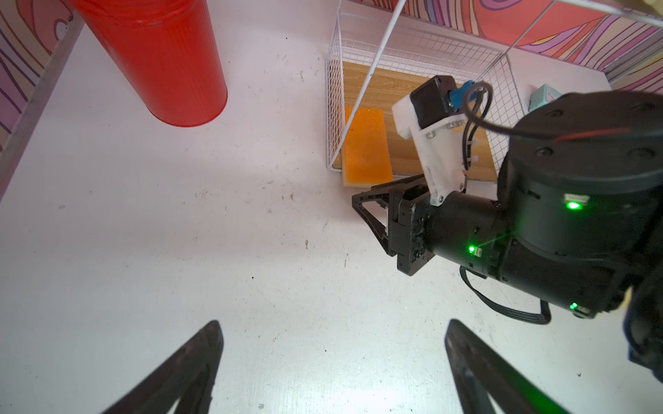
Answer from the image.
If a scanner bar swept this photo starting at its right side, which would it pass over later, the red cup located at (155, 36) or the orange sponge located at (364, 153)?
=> The red cup.
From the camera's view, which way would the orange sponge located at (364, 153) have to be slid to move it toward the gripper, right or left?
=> Left.
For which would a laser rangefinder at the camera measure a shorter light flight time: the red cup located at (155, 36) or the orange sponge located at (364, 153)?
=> The red cup.
